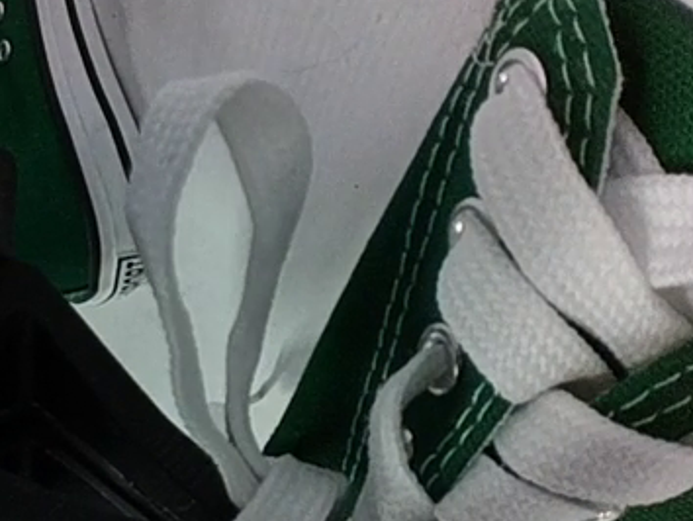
### How far into the scene is pixel (486, 369), counting from the camera (meters)?
0.069

### How far into the scene is pixel (359, 53), counting from the camera (meters)?
0.143

### How far into the scene is pixel (290, 288), counting from the camera (meters)?
0.175

